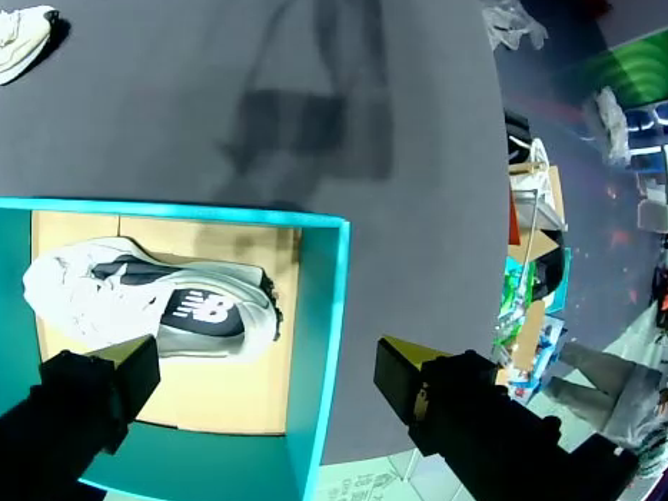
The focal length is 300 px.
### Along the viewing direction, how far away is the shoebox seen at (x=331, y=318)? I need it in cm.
About 22.1 centimeters from the camera.

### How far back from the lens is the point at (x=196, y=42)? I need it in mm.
That's 284 millimeters.

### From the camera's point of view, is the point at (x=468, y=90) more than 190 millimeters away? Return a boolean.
True

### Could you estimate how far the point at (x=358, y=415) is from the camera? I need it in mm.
Somewhere near 393 millimeters.

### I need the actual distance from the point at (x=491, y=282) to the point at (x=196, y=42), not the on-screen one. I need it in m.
Around 0.545 meters.

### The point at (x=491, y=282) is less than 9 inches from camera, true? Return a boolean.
False

